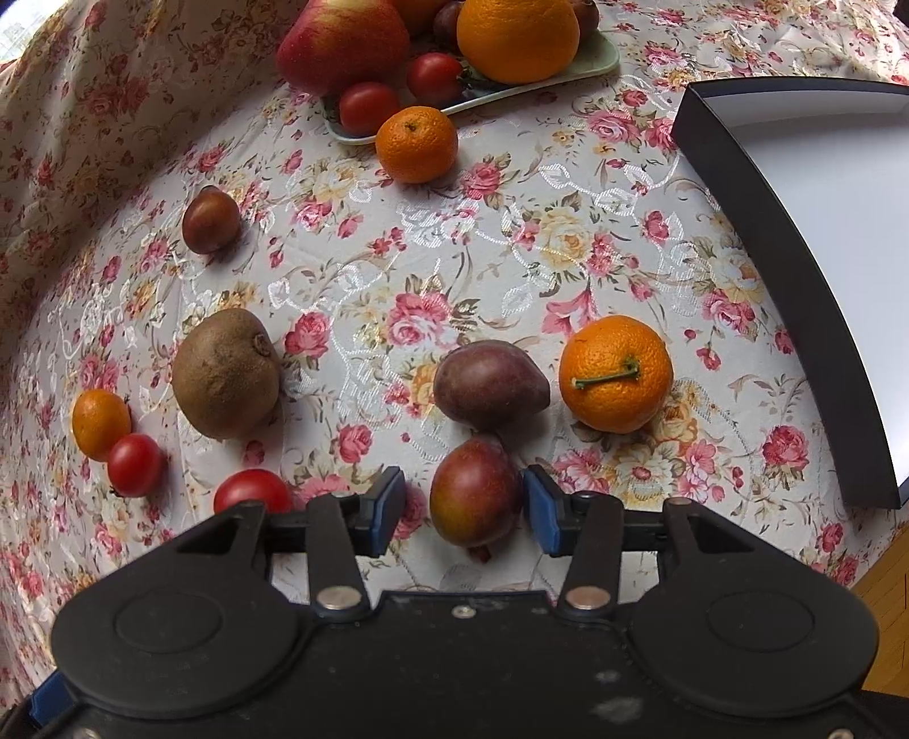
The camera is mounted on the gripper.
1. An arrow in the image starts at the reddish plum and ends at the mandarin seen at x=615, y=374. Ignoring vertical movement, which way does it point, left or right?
right
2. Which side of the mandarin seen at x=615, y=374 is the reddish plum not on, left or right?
right
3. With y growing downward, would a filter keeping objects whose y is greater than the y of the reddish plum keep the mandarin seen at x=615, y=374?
no
